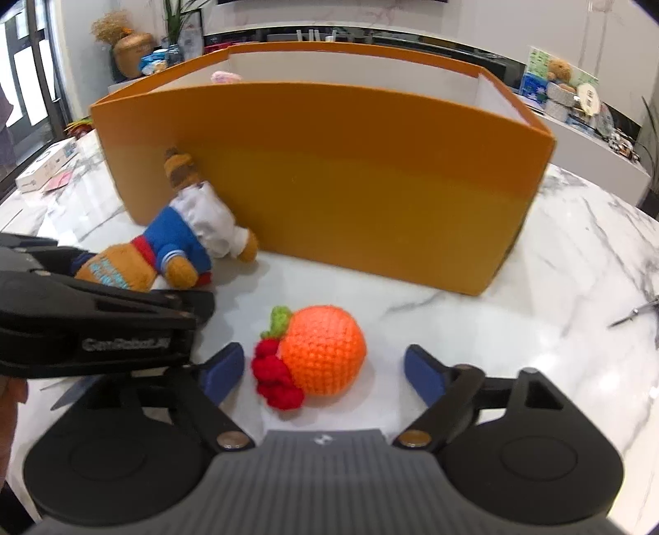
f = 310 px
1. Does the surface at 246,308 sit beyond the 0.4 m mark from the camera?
No
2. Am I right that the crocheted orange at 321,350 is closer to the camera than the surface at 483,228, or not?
Yes
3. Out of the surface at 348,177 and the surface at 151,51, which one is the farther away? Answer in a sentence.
The surface at 151,51 is further.
